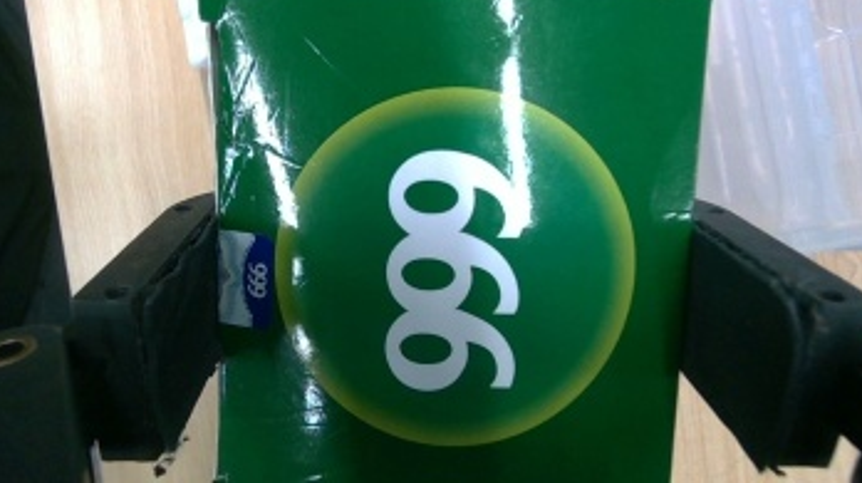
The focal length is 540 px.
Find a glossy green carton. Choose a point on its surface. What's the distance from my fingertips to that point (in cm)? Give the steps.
Where the fingertips would meet: at (433, 217), depth ≈ 11.2 cm
Glossy green carton: at (459, 117), depth ≈ 7.7 cm
Ahead = object depth - fingertip depth = 7.7 - 11.2 = -3.5 cm
Right of the fingertips ≈ 0.1 cm
Down from the fingertips ≈ -1.6 cm
Straight-line distance = √(ahead² + right² + down²) = √((-3.5)² + 0.1² + (-1.6)²) = 3.8 cm
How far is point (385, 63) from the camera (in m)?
0.077
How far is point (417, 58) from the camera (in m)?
0.076
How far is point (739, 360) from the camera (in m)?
0.073
